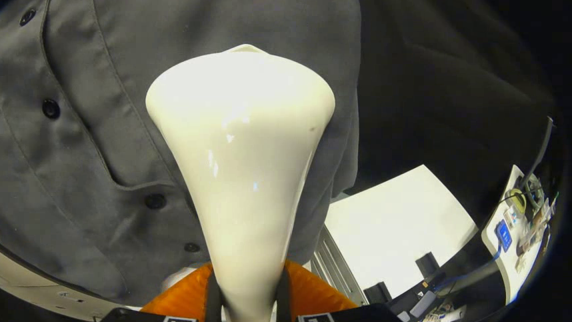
farther object (the spot at x=398, y=273 | the spot at x=391, y=39) = The spot at x=391, y=39
the spot at x=246, y=217 depth (from camera) = 0.10 m
the spot at x=383, y=266 range from camera = 0.50 m
farther item, the spot at x=419, y=111 vs the spot at x=225, y=292 = The spot at x=419, y=111
estimated 3D distance, the spot at x=385, y=79 to the spot at x=398, y=273 = 0.86 m
